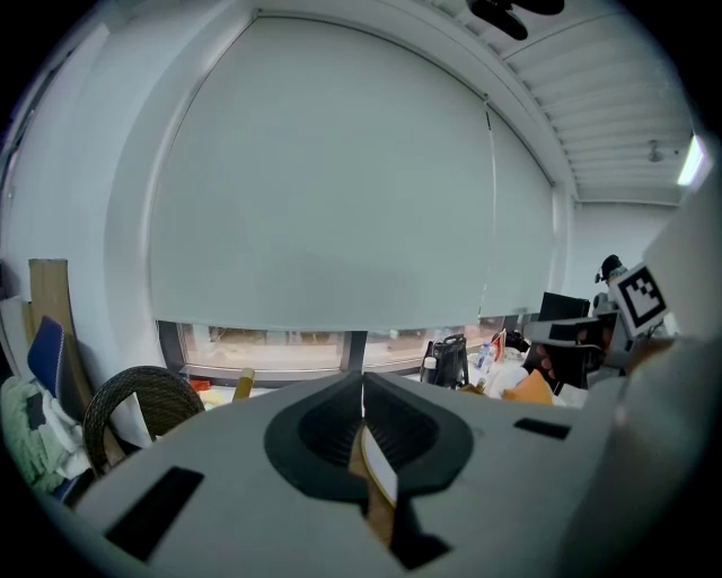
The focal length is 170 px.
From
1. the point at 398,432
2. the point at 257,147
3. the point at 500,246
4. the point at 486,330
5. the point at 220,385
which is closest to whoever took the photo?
the point at 398,432

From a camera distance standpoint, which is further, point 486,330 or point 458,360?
point 486,330

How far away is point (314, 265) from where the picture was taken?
60.8 cm

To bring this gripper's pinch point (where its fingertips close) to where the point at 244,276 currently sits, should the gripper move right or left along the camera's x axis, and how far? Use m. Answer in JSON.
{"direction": "left", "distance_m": 0.416}

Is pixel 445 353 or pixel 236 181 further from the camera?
pixel 445 353

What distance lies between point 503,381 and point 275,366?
1.46 metres

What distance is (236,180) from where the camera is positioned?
1.509 feet

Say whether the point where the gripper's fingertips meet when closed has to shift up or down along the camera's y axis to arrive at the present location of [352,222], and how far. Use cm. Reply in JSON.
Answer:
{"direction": "up", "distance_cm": 30.5}

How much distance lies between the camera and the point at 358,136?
56.0cm

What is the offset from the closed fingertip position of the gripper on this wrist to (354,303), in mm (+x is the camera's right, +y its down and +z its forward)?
(-29, 4, 576)

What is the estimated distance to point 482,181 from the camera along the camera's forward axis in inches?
32.43

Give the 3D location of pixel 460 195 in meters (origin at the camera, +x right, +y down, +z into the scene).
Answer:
(0.547, -0.506, 0.779)

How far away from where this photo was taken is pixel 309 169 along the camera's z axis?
53.5cm

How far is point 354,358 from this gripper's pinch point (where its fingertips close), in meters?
0.73

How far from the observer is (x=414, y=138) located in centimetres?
63.7

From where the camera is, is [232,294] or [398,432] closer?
[398,432]

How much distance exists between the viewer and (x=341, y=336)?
0.94 m

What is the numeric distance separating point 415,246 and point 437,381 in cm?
73.4

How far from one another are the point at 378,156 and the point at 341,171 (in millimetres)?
184

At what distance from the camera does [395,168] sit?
2.091ft

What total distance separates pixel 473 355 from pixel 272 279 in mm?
1462

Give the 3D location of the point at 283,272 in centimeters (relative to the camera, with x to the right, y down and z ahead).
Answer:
(-27.2, -5.8, 57.7)

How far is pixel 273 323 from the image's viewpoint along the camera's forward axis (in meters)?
0.60

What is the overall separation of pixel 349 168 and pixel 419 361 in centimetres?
116.6

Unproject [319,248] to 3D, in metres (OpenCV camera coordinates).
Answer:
(-0.147, -0.146, 0.603)

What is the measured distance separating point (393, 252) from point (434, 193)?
0.38 meters

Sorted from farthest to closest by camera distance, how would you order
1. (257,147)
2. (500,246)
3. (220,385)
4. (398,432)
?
(500,246), (220,385), (257,147), (398,432)
